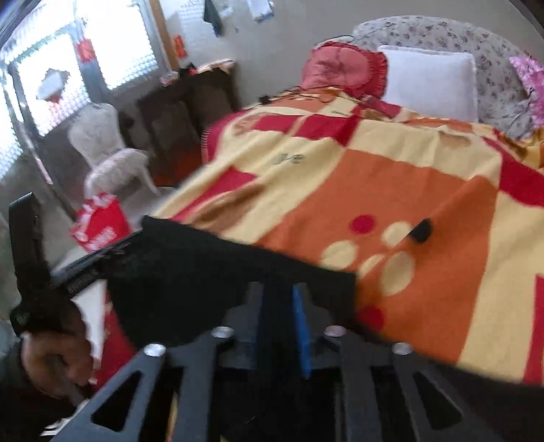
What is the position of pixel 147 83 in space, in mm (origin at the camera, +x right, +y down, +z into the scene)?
(-1312, -1457, 1759)

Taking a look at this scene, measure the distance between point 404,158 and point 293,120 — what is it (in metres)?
0.221

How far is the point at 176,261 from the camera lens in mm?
208

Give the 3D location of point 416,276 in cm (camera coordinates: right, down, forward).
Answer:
(12.6, 4.7, 16.2)

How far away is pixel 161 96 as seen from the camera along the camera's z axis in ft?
4.234

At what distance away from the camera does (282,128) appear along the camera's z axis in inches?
15.52

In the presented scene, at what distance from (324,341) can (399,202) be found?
21.1cm

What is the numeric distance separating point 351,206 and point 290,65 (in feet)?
4.841

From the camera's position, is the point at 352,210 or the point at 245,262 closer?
the point at 245,262

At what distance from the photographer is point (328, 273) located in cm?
16.8

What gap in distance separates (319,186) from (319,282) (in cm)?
16.2

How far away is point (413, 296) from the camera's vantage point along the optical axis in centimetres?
15.0

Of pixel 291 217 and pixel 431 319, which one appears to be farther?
pixel 291 217

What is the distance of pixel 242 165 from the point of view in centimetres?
37.6

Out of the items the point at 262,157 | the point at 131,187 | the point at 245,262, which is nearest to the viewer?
the point at 245,262

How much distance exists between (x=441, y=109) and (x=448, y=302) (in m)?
0.701

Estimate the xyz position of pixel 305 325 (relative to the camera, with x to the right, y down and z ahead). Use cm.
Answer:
(1.3, 4.1, 8.1)

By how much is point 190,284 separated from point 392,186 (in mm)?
251

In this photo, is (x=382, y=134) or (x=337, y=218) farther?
(x=382, y=134)

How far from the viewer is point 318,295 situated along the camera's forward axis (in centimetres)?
15.4

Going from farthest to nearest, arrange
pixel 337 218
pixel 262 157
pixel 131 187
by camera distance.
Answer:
pixel 131 187 → pixel 262 157 → pixel 337 218

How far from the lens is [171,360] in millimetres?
60

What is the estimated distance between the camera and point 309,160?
318 mm
